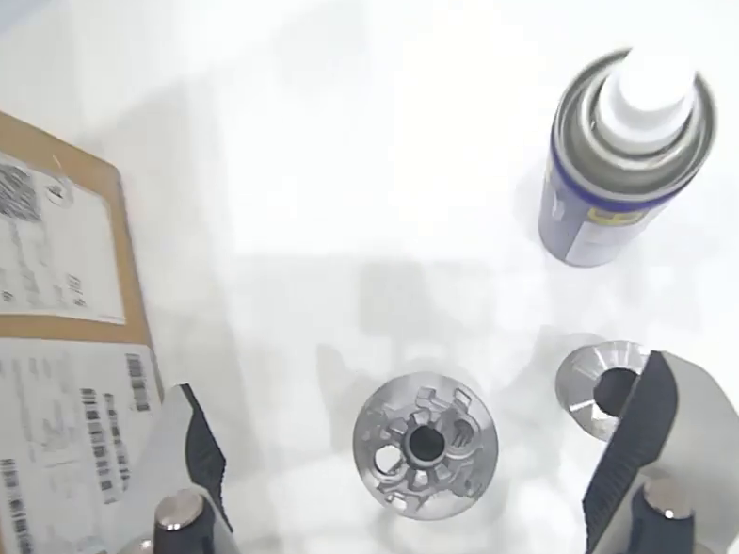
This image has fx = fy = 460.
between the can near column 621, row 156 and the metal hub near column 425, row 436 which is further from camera metal hub
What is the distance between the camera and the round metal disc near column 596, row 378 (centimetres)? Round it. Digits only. 17
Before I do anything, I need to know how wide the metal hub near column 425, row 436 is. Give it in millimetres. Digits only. 57
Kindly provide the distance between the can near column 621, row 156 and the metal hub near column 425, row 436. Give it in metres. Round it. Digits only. 0.11
